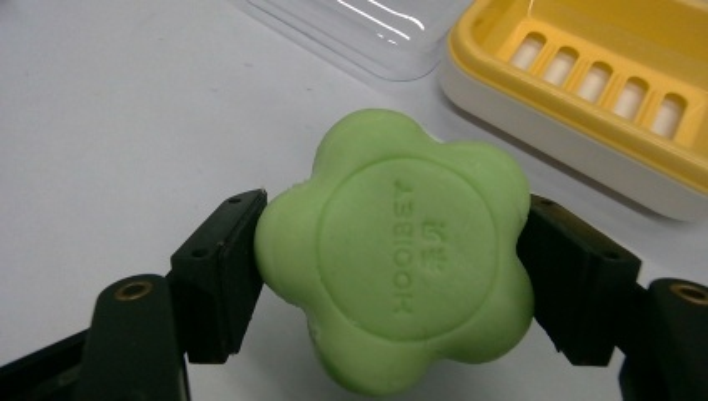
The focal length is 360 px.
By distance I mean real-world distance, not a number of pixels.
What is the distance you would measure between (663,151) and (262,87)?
0.168 meters

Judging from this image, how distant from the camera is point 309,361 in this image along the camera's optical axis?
129mm

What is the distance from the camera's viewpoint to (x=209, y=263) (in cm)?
6.5

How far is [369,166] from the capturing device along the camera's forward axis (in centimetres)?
7.2

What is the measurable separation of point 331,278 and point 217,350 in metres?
0.025

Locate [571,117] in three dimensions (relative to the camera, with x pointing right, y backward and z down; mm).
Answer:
(82, -135, -31)

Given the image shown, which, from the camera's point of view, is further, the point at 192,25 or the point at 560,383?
the point at 192,25

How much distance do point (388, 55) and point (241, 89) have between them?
0.078 m

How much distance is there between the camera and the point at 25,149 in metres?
0.166

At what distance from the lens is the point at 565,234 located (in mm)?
73

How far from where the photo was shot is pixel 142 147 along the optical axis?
16.7cm

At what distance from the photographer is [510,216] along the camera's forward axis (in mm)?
77

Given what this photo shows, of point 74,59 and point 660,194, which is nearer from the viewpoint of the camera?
point 660,194

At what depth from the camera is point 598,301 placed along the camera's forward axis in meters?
0.067

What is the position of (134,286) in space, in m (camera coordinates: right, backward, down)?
(-0.039, -0.065, 0.015)

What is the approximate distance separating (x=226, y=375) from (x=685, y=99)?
0.231m

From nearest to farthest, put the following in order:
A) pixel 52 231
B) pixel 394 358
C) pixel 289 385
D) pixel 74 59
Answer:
1. pixel 394 358
2. pixel 289 385
3. pixel 52 231
4. pixel 74 59

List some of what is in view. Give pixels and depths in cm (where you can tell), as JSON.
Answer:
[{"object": "clear lid", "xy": [368, 32]}, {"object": "green flower-shaped soap", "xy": [399, 256], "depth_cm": 7.1}]
